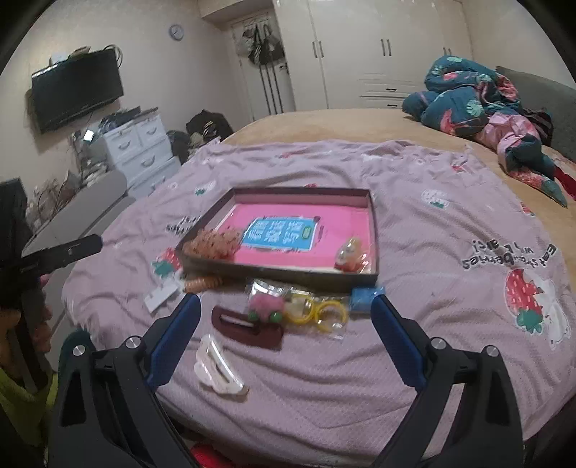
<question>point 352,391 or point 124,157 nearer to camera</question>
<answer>point 352,391</answer>
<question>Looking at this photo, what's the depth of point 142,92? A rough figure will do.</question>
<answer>1402mm</answer>
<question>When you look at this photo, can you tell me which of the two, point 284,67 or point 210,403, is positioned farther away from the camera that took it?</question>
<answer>point 284,67</answer>
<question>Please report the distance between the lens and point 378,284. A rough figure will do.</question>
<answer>277mm</answer>
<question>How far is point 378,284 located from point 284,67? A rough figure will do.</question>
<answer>3375mm</answer>
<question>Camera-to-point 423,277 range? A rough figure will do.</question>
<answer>263mm</answer>
